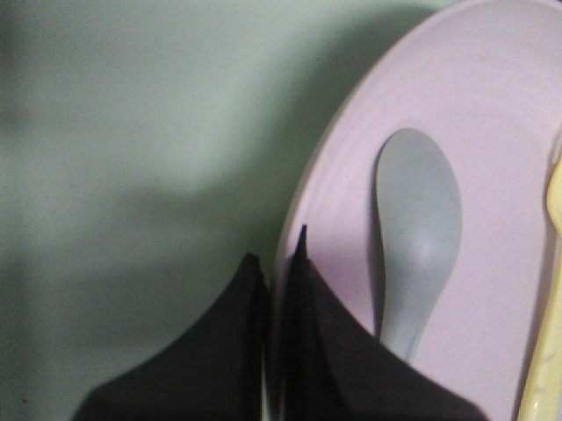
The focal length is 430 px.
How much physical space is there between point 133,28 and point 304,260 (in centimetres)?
8.7

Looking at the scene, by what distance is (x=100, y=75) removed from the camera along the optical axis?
0.126m

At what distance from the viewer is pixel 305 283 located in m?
0.101

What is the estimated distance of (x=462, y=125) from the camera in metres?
0.179

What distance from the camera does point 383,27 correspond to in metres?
0.189

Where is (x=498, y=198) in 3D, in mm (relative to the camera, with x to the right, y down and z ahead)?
(97, 3, 194)

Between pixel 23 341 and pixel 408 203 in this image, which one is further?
pixel 408 203

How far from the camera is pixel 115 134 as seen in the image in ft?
0.421

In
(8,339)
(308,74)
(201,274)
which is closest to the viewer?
(8,339)

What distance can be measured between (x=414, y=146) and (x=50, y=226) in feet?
0.406

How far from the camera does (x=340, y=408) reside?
0.197 feet

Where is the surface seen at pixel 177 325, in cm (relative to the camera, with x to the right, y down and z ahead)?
(-3.3, 4.3, 13.7)

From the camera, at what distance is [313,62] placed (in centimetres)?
16.8

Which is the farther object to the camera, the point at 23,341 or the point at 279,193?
the point at 279,193

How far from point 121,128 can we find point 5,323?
0.198 feet

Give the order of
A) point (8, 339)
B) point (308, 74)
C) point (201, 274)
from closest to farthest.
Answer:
point (8, 339) → point (201, 274) → point (308, 74)

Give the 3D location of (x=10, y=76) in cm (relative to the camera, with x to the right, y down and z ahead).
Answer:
(-7.1, -3.0, 11.4)

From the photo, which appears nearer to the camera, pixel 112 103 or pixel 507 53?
pixel 112 103

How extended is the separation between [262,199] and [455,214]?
7.5cm

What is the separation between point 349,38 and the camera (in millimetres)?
179

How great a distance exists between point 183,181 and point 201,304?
0.041 metres

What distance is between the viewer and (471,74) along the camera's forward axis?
6.80 inches

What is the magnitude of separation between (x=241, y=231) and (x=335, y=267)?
3.5cm
